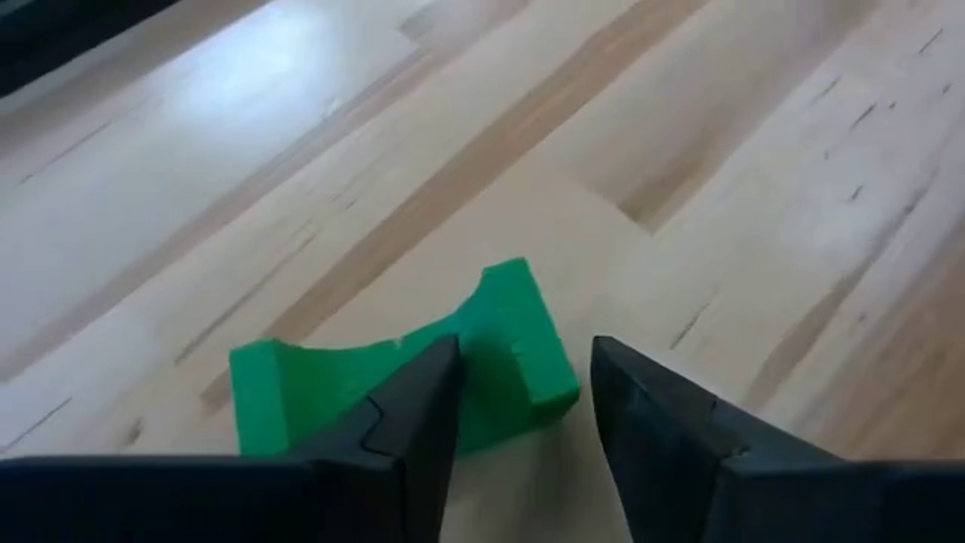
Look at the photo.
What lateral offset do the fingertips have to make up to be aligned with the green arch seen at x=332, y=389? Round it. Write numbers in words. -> four centimetres to the left
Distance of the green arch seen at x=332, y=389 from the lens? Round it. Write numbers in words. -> ten centimetres
